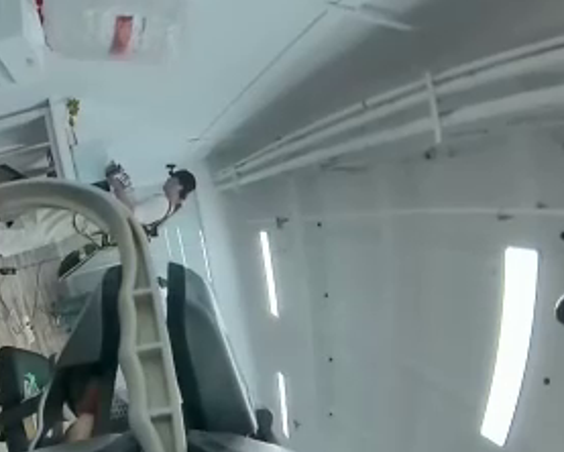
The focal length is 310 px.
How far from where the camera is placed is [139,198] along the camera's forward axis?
2102 millimetres

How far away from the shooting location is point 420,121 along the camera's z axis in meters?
1.890

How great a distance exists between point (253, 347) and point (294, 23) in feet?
13.987

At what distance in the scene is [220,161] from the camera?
437.9 centimetres

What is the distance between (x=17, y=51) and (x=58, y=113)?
103.4cm

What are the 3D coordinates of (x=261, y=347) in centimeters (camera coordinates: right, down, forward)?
(-23.5, 185.3, 462.1)

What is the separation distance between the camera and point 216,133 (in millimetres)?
3349

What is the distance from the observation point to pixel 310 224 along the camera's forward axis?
4388 millimetres

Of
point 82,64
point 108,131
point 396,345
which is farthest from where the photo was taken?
point 396,345

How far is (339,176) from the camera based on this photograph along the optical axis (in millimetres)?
3865

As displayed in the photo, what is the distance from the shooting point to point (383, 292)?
11.755ft

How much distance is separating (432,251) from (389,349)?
124.9 centimetres

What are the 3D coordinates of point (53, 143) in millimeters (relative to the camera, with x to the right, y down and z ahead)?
(-1279, -564, 1493)

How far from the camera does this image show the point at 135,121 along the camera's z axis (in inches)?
89.77

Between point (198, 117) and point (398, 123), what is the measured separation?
1.584 meters

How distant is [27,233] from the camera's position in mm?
1579

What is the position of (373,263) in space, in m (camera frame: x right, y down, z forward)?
(1.042, 0.400, 3.676)

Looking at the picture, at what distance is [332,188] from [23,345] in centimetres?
364.5

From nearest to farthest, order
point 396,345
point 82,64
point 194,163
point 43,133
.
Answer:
point 82,64 → point 43,133 → point 396,345 → point 194,163

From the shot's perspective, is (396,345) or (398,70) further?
(396,345)

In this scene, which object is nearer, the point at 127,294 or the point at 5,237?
the point at 127,294

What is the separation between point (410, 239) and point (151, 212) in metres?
2.496

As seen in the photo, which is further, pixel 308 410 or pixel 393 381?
pixel 308 410
